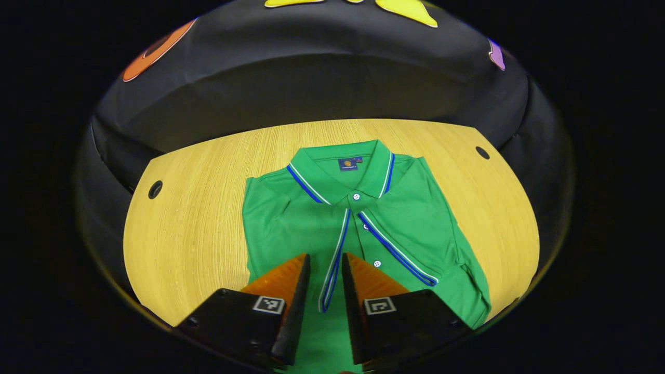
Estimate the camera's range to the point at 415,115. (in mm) About 325 mm
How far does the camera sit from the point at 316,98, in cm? About 26.1 cm
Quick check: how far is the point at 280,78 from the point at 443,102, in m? About 0.366 m
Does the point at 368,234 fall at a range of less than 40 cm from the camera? Yep
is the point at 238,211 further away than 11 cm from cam Yep
